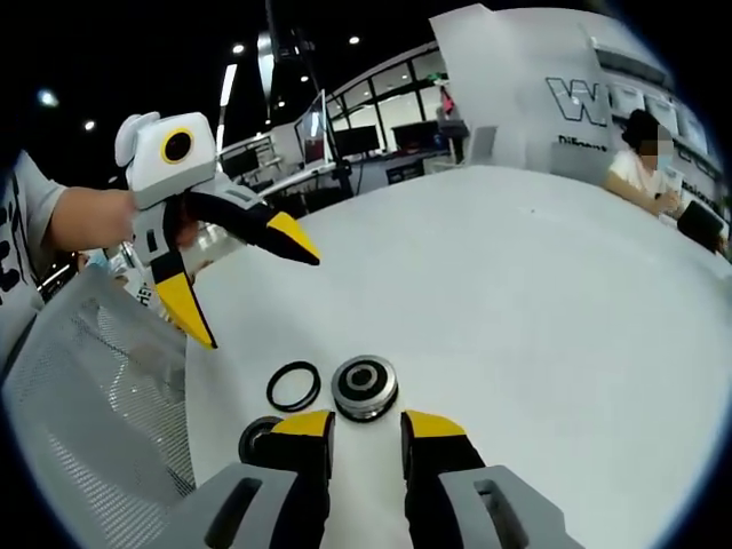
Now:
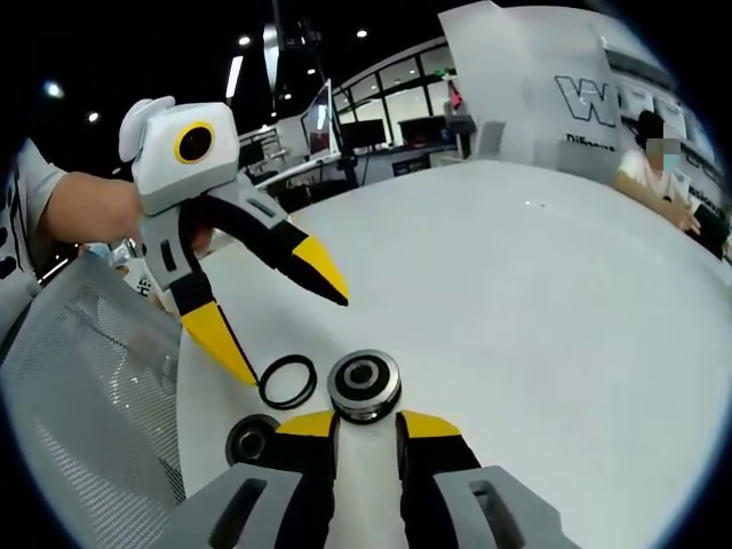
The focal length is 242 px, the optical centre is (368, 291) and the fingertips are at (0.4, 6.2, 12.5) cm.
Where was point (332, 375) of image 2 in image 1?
[335, 379]
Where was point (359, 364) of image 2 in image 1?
[360, 368]
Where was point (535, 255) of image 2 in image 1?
[526, 261]
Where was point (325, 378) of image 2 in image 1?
[328, 381]
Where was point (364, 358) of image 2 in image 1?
[364, 363]
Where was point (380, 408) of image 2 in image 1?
[379, 407]
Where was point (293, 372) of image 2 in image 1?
[298, 377]
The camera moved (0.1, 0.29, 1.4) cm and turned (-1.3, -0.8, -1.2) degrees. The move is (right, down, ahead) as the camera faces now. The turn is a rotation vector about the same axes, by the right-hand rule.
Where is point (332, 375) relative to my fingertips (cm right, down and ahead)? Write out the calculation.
In image 1: (335, 379)
Lens distortion: small
With the camera's turn undone = (335, 379) rotated by (1.3, 0.8, 1.2) degrees = (337, 372)
Parallax in x = 337 - 332 = 5 px, too small to triangulate
Estimated depth ≈ 13.4 cm
Right of the camera ≈ -2.1 cm
Down from the camera ≈ 4.9 cm
Offset = (right, down, depth) - fingertips = (-2.1, 4.9, 13.4) - (0.4, 6.2, 12.5) = (-2.5, -1.3, 0.9) cm
Between the fingers? maybe
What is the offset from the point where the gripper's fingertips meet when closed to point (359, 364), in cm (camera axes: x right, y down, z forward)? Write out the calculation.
In image 1: (360, 368)
Lens distortion: small
With the camera's turn undone = (360, 368) rotated by (1.3, 0.8, 1.2) degrees = (362, 362)
Parallax in x = 362 - 359 = 3 px, too small to triangulate
Estimated depth ≈ 13.4 cm
Right of the camera = (x - centre x) · depth / focal length = (359 - 368) · 13.4 / 242 = -0.5 cm
Down from the camera = (y - centre y) · depth / focal length = (364 - 291) · 13.4 / 242 = 4.0 cm
Offset = (right, down, depth) - fingertips = (-0.5, 4.0, 13.4) - (0.4, 6.2, 12.5) = (-0.9, -2.2, 0.9) cm
Between the fingers? no
